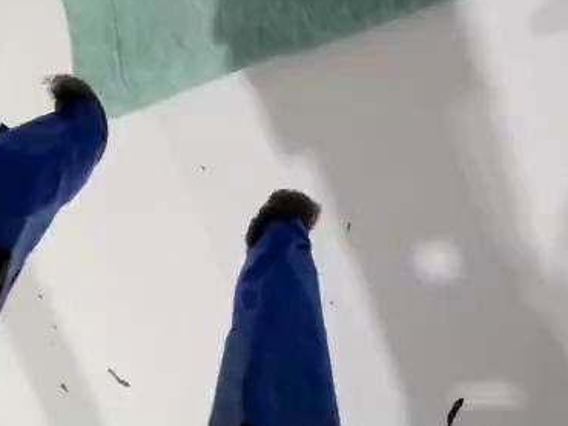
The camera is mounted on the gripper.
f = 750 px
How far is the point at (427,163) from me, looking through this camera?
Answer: 21.0 centimetres
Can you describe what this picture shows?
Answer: Two blue-covered gripper fingers with dark tips reach over a white surface with a few dark marks and shadows, and a pale green fabric-like material lies at the top.
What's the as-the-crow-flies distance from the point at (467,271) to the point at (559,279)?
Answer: 2.4 centimetres
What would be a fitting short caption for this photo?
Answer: Blue-wrapped gripper fingers over a white surface
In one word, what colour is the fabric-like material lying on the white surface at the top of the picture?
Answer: Green
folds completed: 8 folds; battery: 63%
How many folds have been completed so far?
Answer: 8 folds
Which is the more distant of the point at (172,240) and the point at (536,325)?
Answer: The point at (172,240)
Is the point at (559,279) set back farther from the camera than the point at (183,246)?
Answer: Nope
